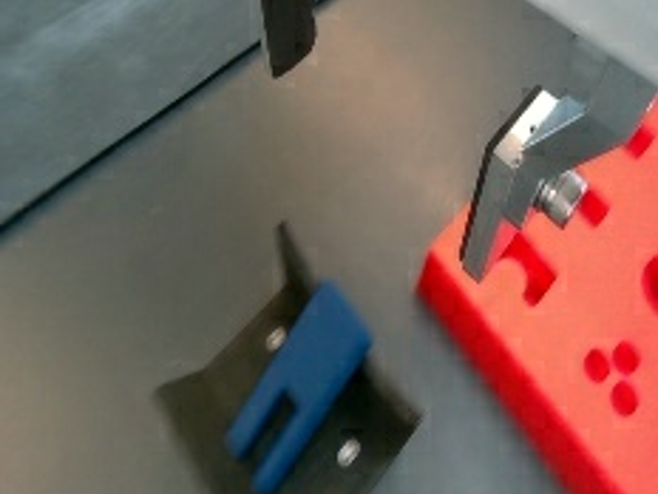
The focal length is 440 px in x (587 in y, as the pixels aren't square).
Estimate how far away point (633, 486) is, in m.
0.25
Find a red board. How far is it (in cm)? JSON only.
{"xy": [602, 336], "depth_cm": 28.2}
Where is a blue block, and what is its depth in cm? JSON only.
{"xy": [319, 356], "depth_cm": 25.4}
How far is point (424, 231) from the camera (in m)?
0.36
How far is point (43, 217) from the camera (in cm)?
34.6
